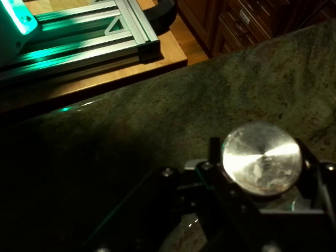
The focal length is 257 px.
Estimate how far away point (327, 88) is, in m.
0.406
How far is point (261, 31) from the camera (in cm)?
100.8
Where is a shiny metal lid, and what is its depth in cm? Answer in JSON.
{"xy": [262, 164], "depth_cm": 13.8}
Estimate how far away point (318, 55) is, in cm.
43.8
